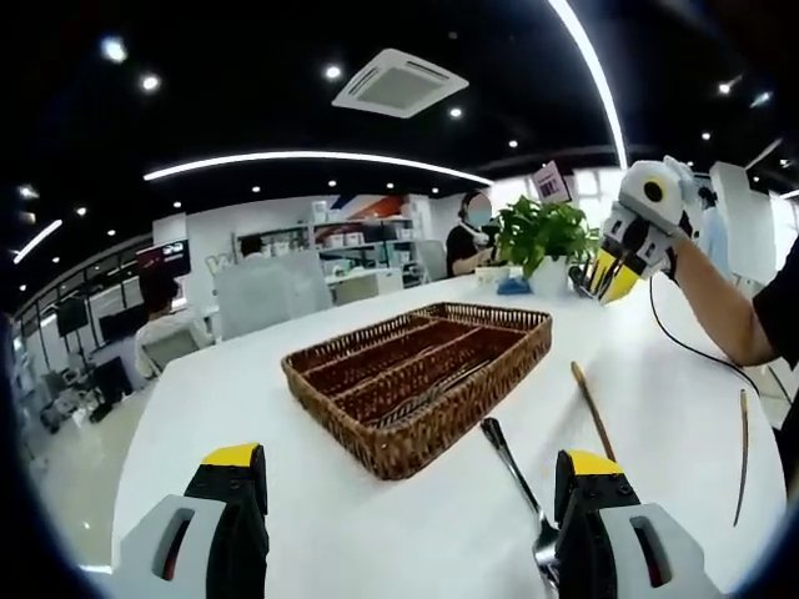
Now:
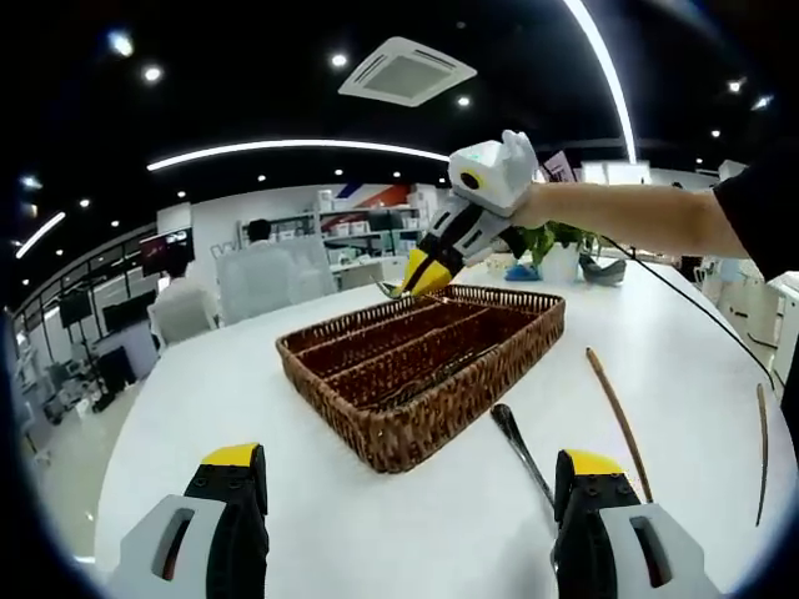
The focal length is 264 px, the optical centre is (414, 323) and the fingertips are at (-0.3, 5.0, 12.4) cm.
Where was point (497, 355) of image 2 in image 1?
[485, 374]
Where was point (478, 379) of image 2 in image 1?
[469, 397]
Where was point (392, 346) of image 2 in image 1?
[390, 364]
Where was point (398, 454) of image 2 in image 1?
[400, 464]
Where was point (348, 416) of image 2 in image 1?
[355, 431]
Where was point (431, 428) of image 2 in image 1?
[427, 441]
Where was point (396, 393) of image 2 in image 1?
[395, 409]
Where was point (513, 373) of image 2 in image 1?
[501, 389]
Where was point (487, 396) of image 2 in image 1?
[477, 411]
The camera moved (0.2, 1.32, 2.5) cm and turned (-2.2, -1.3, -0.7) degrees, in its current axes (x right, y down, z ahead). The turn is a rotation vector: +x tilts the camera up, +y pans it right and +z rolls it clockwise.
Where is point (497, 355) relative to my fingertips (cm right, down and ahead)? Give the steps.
Same point in image 1: (485, 374)
Lens distortion: too large to triangulate
Depth by eye ≈ 21.6 cm
Right of the camera ≈ 7.1 cm
Down from the camera ≈ 2.7 cm
Offset = (right, down, depth) − fingertips = (7.1, 2.7, 21.6) − (-0.3, 5.0, 12.4) = (7.4, -2.3, 9.2) cm
Between the fingers? no
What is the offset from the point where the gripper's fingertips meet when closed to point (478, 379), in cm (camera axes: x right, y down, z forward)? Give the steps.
Same point in image 1: (469, 397)
Lens distortion: small
Corrected for the turn = (469, 397) rotated by (2.2, 1.3, 0.7) degrees = (474, 387)
Shift in y = 387 − 379 = 8 px, too small to triangulate
Depth by eye ≈ 20.2 cm
Right of the camera ≈ 5.1 cm
Down from the camera ≈ 4.4 cm
Offset = (right, down, depth) − fingertips = (5.1, 4.4, 20.2) − (-0.3, 5.0, 12.4) = (5.4, -0.6, 7.8) cm
Between the fingers? no
